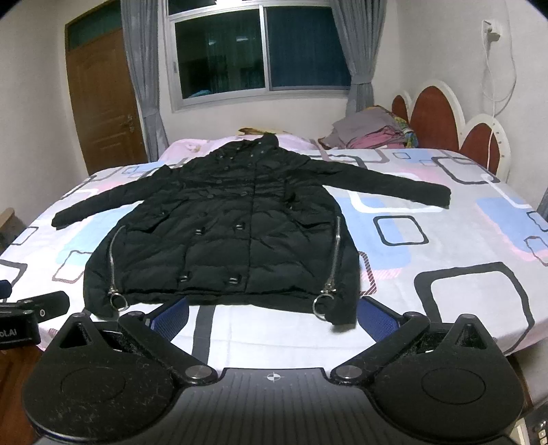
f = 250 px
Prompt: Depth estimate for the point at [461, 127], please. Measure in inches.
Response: 42.6

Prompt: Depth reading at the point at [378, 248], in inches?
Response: 17.1

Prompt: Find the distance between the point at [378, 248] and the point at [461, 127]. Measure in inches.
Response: 50.6

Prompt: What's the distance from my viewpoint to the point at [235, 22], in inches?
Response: 63.6

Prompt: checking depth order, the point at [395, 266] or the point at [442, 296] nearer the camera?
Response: point at [442, 296]

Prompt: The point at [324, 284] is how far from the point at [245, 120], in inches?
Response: 82.3

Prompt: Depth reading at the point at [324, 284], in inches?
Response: 13.1

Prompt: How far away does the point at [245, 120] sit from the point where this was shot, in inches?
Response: 82.2

